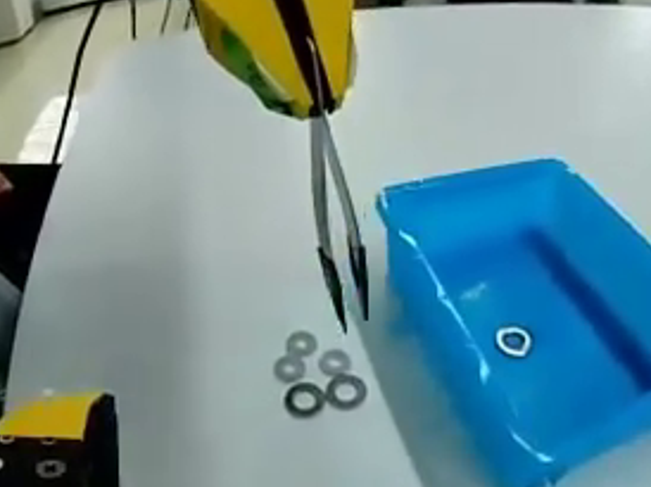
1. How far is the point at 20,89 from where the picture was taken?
The depth is 2.488 m.
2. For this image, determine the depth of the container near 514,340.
Estimated at 0.243 m.
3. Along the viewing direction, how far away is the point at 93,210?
Approximately 0.353 m.
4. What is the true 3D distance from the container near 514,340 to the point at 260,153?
My estimate is 0.250 m.
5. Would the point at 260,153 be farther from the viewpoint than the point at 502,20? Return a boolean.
false
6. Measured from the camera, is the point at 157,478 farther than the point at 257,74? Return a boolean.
true
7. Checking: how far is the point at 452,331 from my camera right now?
The point at 452,331 sits about 0.203 m away.
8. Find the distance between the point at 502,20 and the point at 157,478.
approx 0.739 m
